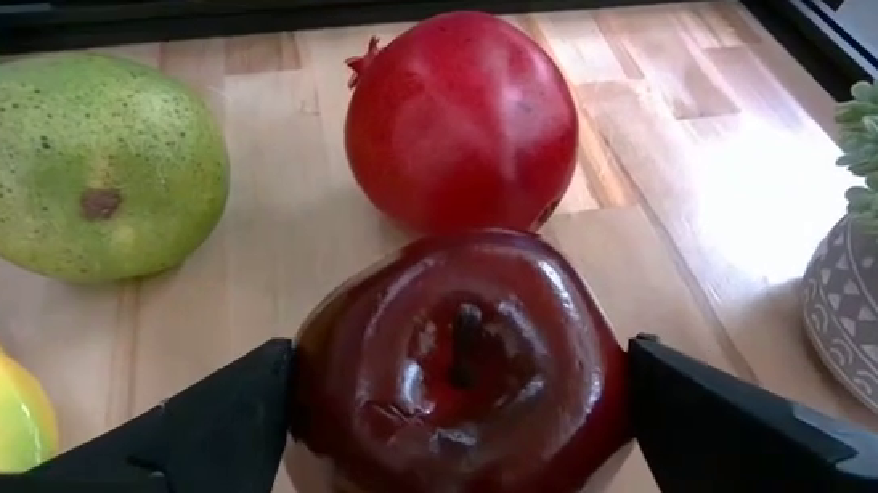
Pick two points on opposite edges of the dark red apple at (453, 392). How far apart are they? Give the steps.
Actual span ≈ 5.7 cm
Edges: (358, 488), (574, 272)
Span in pixels = √((574 - 358)² + (488 - 272)²) = 305 px
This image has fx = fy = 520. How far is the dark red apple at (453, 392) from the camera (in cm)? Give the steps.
Depth = focal length · actual span / span in pixels = 520 · 5.7 / 305 = 9.7 cm
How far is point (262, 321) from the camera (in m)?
0.188
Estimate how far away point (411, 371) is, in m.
0.092
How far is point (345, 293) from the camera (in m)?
0.103
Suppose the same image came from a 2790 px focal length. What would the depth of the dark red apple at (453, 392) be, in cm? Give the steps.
Depth = focal length · actual span / span in pixels = 2790 · 5.7 / 305 = 52.1 cm
